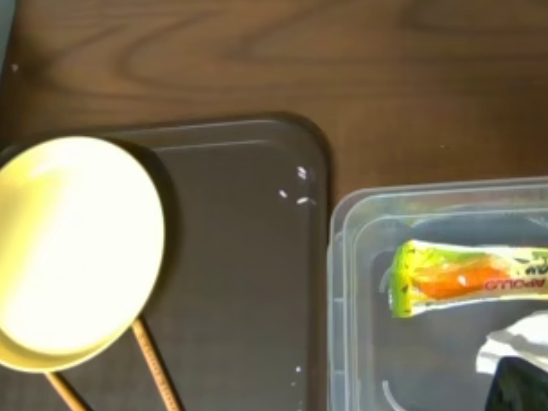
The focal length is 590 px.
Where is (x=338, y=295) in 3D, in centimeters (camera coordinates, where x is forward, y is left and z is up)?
(39.1, -4.0, -5.8)

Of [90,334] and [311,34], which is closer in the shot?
[90,334]

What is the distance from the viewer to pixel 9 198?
469 mm

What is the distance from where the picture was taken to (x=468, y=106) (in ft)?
1.370

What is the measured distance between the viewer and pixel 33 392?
0.416 m

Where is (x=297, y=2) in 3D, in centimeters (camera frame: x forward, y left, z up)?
(47.4, -1.8, 16.4)

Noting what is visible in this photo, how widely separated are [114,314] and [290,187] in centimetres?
16.0

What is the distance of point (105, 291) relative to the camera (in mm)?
429

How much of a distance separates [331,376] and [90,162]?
0.817ft

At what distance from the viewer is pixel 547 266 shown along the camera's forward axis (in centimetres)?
35.0

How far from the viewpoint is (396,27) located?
17.62 inches

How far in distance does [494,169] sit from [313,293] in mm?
142

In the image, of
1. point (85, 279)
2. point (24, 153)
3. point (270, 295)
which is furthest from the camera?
point (24, 153)

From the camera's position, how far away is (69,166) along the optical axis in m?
0.468

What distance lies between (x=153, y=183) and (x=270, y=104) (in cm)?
10.9

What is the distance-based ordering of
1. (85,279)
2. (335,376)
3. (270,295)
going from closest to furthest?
(335,376) → (270,295) → (85,279)

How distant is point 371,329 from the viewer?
0.382 m

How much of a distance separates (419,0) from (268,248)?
218 mm

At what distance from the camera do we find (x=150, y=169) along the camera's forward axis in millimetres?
454

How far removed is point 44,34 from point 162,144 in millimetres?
185

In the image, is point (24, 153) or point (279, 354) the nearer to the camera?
point (279, 354)

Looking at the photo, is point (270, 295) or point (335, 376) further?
point (270, 295)

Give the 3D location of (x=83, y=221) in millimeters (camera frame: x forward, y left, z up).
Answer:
(452, 153, -13)
